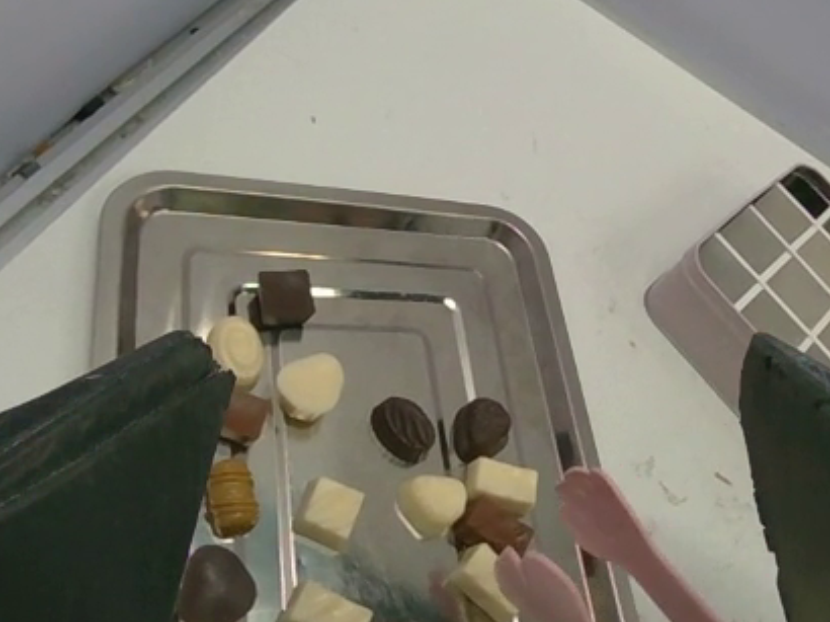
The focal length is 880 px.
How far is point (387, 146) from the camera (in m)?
0.56
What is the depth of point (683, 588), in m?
0.35
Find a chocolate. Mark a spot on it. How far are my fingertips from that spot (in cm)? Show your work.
Where the fingertips would meet: pixel (470, 348), depth ~ 14.9 cm
Chocolate: pixel (401, 424), depth ~ 44.5 cm
Ahead = object depth - fingertip depth = 44.5 - 14.9 = 29.6 cm
Right of the fingertips ~ -4.5 cm
Down from the fingertips ~ 7.2 cm
Total distance = sqrt(ahead**2 + right**2 + down**2) = sqrt(29.6**2 + (-4.5)**2 + 7.2**2) = 30.8 cm
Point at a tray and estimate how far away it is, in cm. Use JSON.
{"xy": [438, 323], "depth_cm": 50.3}
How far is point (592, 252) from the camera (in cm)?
58.8
